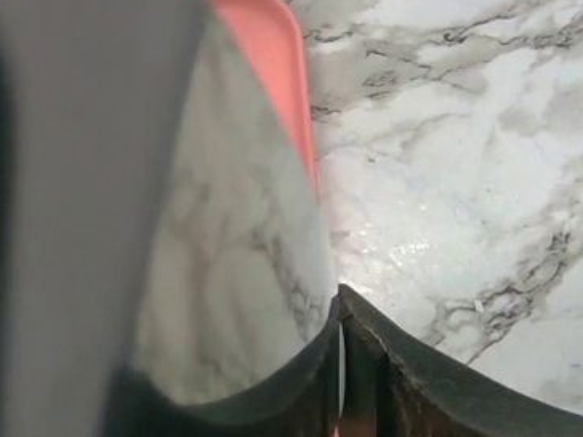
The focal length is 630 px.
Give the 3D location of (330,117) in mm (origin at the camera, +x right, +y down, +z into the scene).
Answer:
(16, -43, 269)

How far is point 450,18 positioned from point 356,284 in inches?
4.88

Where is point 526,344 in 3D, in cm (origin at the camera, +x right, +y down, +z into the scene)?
(8.7, 4.7, 24.2)

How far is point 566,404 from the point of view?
0.236 m

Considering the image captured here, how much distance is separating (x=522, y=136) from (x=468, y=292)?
6.8cm

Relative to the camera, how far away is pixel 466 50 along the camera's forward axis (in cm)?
27.5

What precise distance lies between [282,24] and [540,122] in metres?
0.114

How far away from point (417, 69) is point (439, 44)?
0.051ft

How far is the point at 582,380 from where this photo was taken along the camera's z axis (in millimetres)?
237

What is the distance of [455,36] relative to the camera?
0.277 m

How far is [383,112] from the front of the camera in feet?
0.882

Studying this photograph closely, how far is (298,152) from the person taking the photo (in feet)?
0.863

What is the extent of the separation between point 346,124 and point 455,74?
5.1 cm

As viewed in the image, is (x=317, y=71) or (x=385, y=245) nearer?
(x=385, y=245)

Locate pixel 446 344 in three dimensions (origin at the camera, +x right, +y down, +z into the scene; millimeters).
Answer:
(58, 48, 242)

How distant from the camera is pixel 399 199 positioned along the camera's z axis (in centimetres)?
25.8

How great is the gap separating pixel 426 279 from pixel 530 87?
9.3cm

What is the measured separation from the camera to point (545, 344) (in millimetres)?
241

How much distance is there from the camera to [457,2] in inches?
11.06
